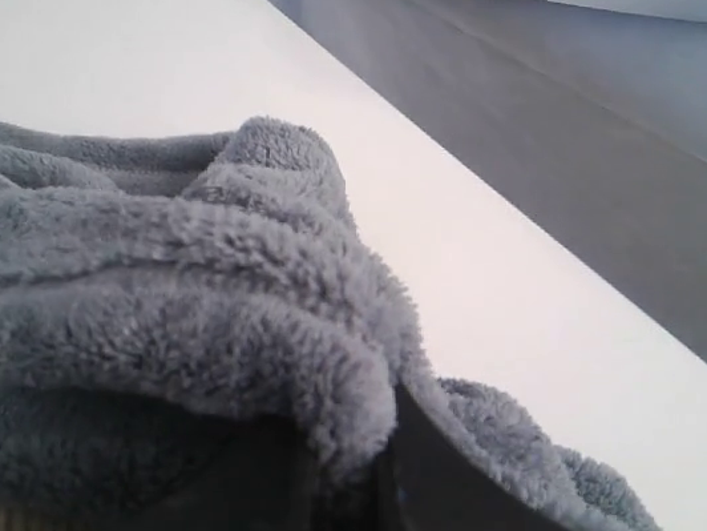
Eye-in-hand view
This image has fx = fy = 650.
**Would the spot at pixel (x=568, y=85) be more than 40 centimeters from the camera in this shot?
Options: Yes | No**
Yes

**The spot at pixel (x=480, y=198) is how far from the camera?
Options: 52.1 centimeters | 34.0 centimeters**
34.0 centimeters

**please estimate depth for the spot at pixel (x=169, y=177)
Options: 27.8 centimeters | 52.7 centimeters | 14.7 centimeters**
27.8 centimeters

**How far from the camera would you say the spot at pixel (x=259, y=385) is?
Options: 1.8 centimeters | 5.5 centimeters | 3.2 centimeters | 9.6 centimeters**
9.6 centimeters

**Kindly provide the distance between the spot at pixel (x=586, y=196) and the spot at pixel (x=480, y=198).
Options: 169.0 centimeters | 321.8 centimeters | 88.8 centimeters | 46.6 centimeters**
46.6 centimeters

**what is distance of the spot at pixel (x=379, y=324) to the camera
Options: 10.8 centimeters | 46.7 centimeters | 22.5 centimeters | 5.2 centimeters**
10.8 centimeters

